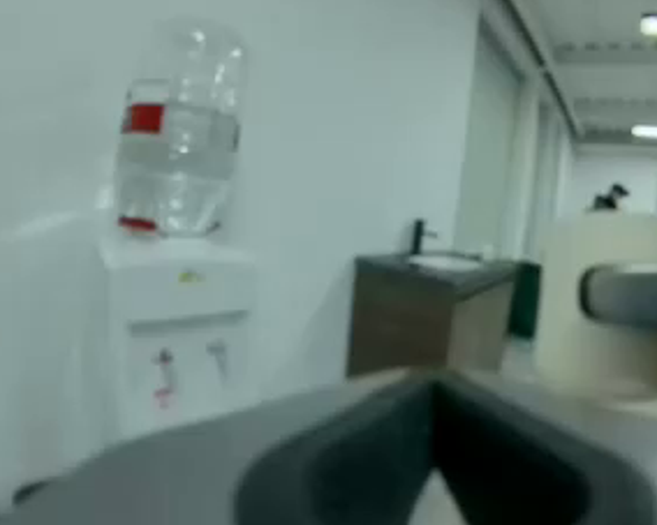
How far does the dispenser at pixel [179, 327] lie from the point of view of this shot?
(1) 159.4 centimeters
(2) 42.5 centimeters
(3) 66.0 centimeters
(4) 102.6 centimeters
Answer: 3
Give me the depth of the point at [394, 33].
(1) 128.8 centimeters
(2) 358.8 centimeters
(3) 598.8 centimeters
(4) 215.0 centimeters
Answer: 1
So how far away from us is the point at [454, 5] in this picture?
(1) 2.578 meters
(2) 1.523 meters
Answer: 2
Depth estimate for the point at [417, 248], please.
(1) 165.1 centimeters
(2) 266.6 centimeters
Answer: 1
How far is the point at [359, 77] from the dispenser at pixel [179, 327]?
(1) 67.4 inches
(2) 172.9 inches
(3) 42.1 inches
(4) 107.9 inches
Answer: 3
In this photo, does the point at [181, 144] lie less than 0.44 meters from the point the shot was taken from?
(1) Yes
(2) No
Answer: 2
